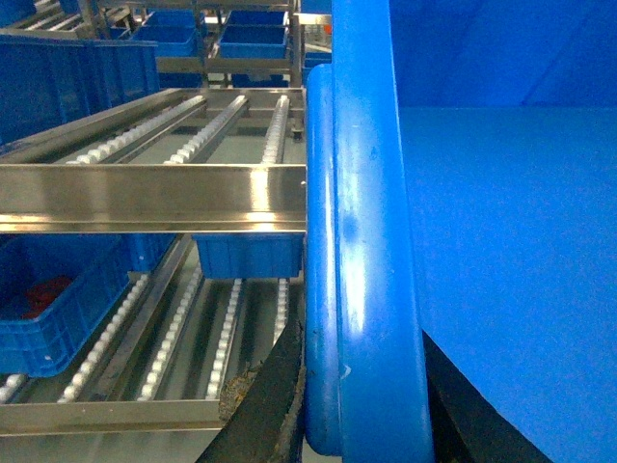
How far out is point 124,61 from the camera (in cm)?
105.1

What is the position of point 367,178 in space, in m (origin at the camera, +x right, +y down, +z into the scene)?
(0.010, -0.013, 0.082)

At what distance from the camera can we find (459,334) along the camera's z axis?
22.9 cm

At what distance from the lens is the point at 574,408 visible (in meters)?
0.217

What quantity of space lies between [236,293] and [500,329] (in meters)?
1.058

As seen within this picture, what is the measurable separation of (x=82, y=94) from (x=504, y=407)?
1029mm

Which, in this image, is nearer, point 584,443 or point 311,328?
point 311,328

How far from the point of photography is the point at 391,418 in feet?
0.217

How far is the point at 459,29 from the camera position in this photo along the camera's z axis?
0.213 meters

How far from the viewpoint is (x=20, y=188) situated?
21.28 inches

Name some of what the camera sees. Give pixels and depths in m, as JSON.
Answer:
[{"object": "crate", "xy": [78, 78], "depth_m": 0.878}, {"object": "blue box", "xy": [58, 305], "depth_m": 0.908}]

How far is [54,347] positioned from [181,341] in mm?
300

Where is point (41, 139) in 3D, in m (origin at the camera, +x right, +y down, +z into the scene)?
(-0.495, -0.180, 0.696)

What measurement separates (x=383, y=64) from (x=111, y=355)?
3.772 ft

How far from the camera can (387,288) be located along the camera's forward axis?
0.073m

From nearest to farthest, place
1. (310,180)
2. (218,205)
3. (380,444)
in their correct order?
(380,444)
(310,180)
(218,205)

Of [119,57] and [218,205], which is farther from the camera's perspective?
[119,57]

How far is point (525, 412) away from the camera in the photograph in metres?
0.208
